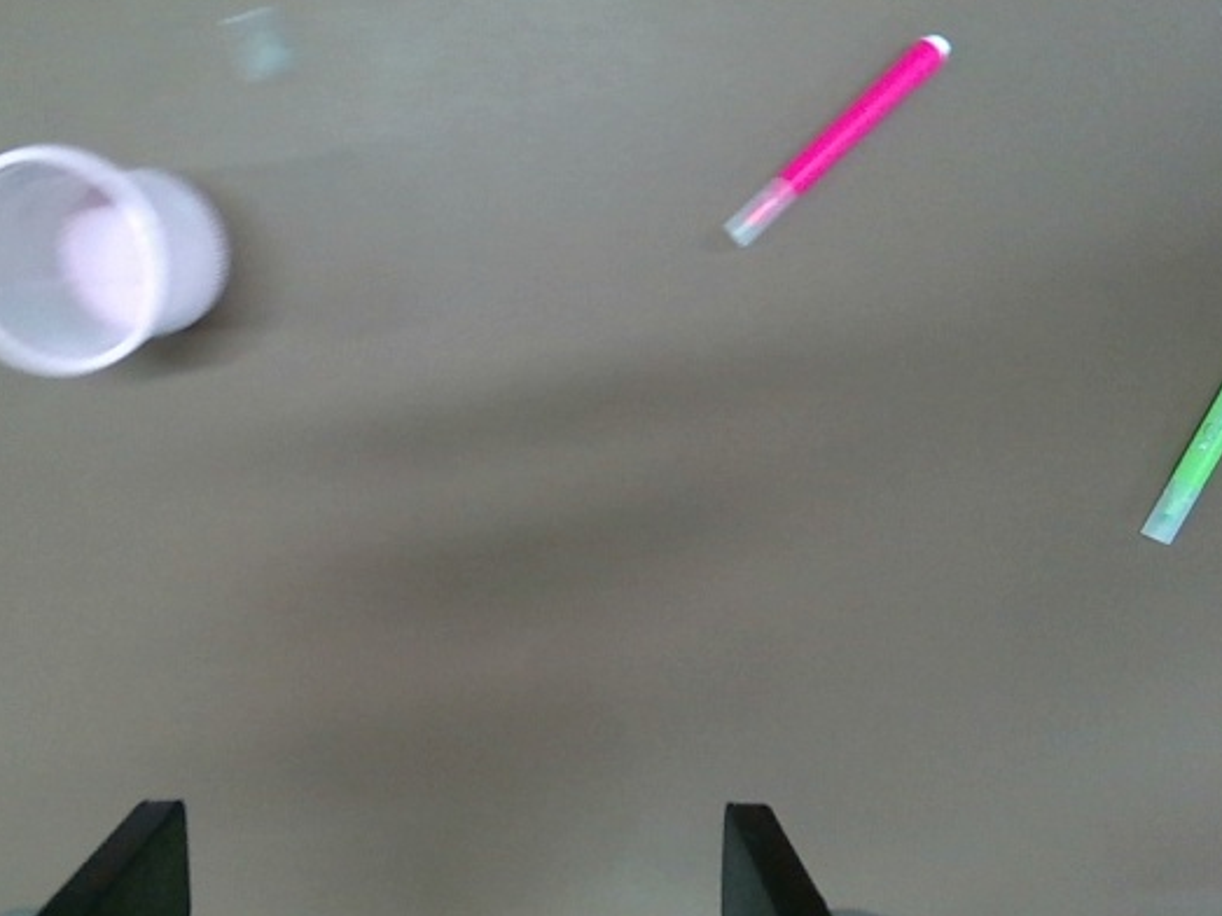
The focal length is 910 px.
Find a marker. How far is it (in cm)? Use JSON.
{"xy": [926, 54], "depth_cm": 42.9}
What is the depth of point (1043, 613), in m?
0.523
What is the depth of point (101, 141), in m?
0.443
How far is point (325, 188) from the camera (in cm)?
45.1
